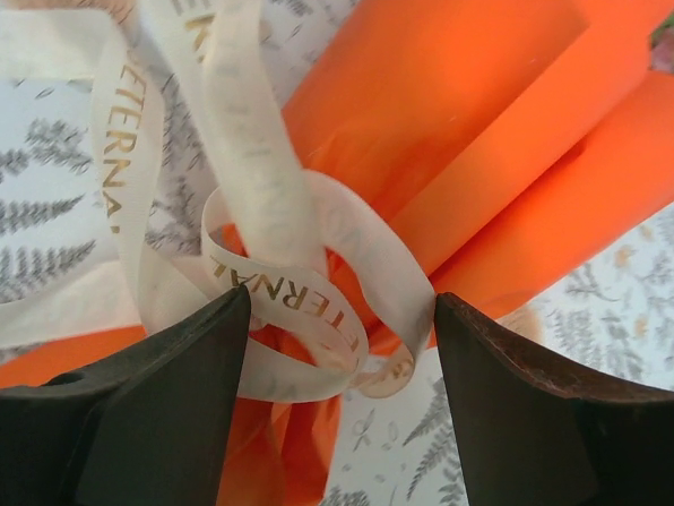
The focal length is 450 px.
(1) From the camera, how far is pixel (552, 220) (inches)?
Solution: 7.0 in or so.
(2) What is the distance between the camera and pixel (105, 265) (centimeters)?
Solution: It's roughly 17.2 cm from the lens.
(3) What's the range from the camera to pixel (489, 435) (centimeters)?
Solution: Depth: 9.4 cm.
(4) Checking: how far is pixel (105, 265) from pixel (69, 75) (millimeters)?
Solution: My estimate is 76 mm.
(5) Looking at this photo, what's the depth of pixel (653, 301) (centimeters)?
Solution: About 36.0 cm.
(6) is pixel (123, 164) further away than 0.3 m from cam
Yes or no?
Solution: no
